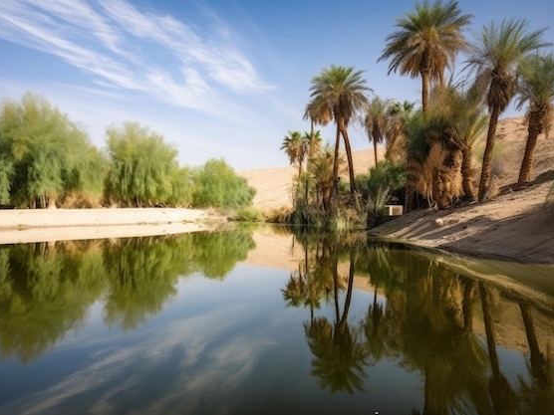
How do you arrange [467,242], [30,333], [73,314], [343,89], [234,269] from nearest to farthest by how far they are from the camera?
1. [30,333]
2. [73,314]
3. [234,269]
4. [467,242]
5. [343,89]

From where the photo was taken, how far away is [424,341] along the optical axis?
522cm

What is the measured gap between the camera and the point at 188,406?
3.48m

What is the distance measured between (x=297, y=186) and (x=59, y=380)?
37.0 m

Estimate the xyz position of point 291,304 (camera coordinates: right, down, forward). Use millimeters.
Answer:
(310, 2068, 7718)

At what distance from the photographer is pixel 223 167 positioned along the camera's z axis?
57.9 m

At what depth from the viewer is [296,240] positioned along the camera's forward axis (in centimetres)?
2256

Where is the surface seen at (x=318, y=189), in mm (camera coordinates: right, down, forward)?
(4259, -1837, 37124)

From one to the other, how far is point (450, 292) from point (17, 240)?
894 inches

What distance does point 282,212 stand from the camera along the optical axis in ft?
149

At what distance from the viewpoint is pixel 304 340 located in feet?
17.7

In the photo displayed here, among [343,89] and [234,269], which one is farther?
[343,89]

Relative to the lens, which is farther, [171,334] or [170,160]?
[170,160]

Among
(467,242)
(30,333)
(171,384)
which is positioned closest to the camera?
(171,384)

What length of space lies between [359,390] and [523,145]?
144 feet

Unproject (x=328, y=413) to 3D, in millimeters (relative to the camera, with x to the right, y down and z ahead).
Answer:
(485, 1948, 3408)

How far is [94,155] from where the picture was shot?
1532 inches

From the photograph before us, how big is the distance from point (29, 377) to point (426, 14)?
2859 cm

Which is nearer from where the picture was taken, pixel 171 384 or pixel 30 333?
pixel 171 384

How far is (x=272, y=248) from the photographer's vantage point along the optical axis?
1872 centimetres

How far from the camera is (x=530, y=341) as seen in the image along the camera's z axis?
17.3 ft

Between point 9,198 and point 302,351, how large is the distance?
121 ft

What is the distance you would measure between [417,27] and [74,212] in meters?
32.7
